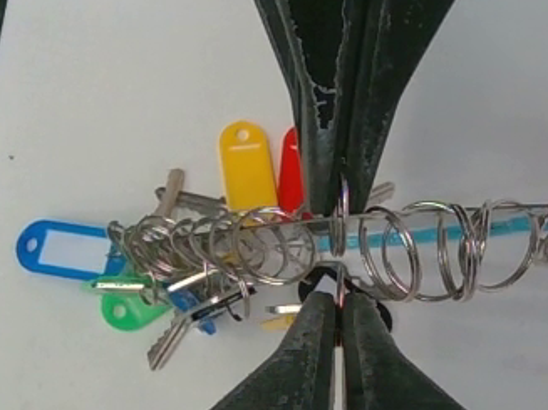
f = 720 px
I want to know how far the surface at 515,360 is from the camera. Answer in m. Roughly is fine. around 0.35 m
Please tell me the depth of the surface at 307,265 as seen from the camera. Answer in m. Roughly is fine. around 0.17 m
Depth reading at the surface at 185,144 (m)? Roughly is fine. around 0.33 m
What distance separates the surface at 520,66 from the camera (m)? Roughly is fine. around 0.37 m
